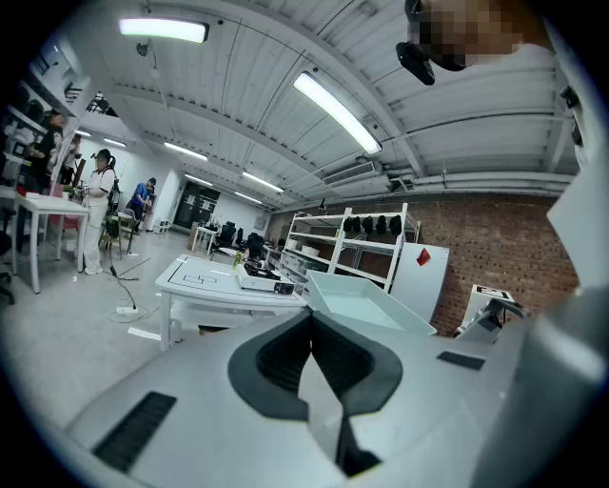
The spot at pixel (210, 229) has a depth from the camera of 4755 millimeters.
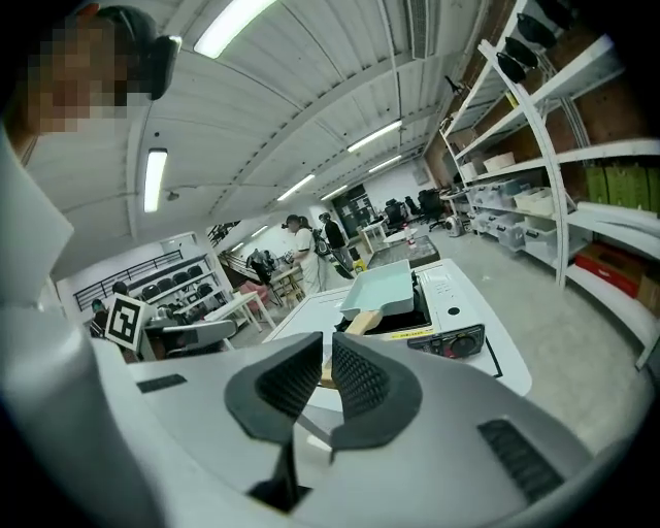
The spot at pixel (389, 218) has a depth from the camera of 4576 millimeters.
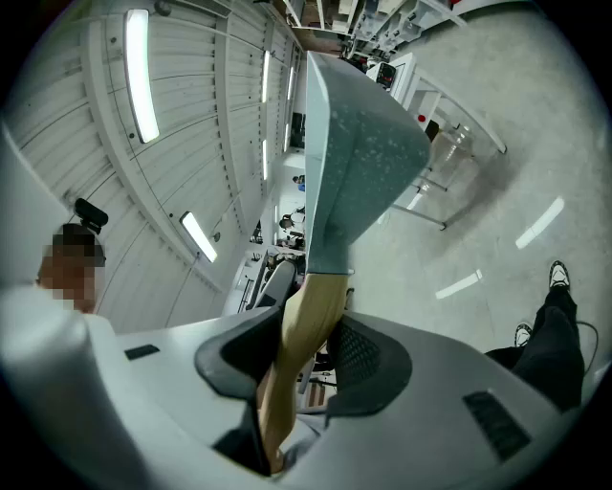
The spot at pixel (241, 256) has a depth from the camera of 4086 millimeters.
